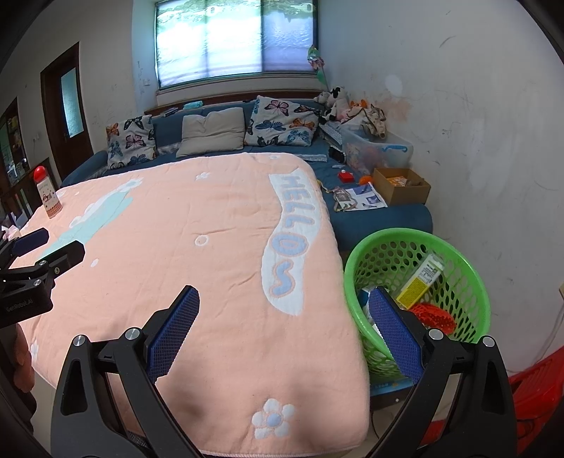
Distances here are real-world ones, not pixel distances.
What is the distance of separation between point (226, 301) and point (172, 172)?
496 millimetres

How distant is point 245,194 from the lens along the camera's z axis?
1.513 ft

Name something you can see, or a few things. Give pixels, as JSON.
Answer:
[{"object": "basket", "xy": [469, 268]}]

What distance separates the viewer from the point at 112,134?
1443 mm

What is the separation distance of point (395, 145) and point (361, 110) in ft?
1.90

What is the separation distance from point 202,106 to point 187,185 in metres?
1.77

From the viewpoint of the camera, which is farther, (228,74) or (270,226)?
(228,74)

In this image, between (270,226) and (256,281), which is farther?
(270,226)

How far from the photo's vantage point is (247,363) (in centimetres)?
19.4

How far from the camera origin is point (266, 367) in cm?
19.0

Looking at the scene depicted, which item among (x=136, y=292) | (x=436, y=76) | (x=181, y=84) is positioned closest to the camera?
(x=136, y=292)

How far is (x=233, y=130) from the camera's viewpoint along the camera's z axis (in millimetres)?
1734

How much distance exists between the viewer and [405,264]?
0.39m

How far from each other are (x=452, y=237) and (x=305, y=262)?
92.1 centimetres

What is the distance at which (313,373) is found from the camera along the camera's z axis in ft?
0.60

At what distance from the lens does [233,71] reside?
2116 mm

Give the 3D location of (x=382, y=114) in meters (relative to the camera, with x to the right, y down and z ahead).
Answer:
(0.662, -0.760, 1.214)

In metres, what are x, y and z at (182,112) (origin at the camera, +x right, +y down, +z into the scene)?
(-0.977, -1.102, 1.708)
